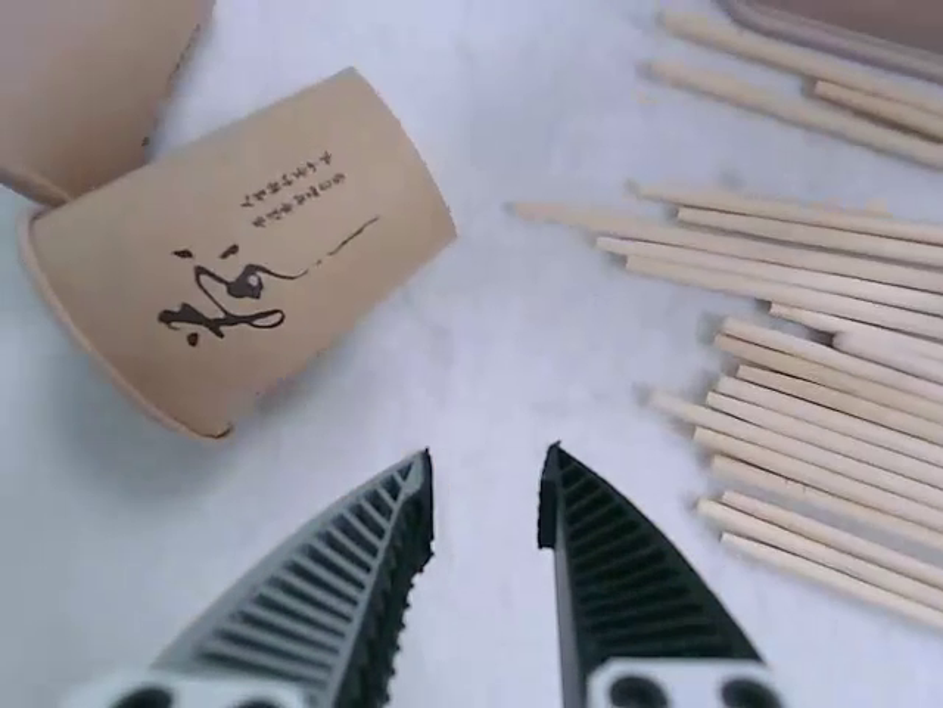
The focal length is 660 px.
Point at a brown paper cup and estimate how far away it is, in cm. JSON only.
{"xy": [204, 273], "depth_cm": 14.6}
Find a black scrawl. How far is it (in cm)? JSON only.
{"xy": [246, 286], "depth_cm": 15.0}
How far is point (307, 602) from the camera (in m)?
0.090
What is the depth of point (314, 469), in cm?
20.7
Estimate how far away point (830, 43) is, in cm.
19.0
